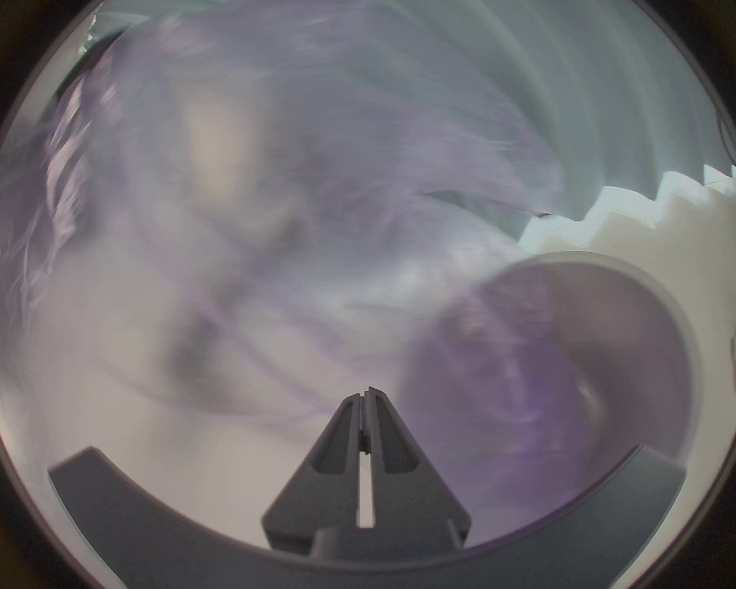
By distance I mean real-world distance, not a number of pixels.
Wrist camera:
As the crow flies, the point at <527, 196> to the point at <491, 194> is 12.2 centimeters.
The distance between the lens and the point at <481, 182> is 32.5 centimeters.
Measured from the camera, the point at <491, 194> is 33.9 centimeters away.
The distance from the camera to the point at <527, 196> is 35.5 centimeters.
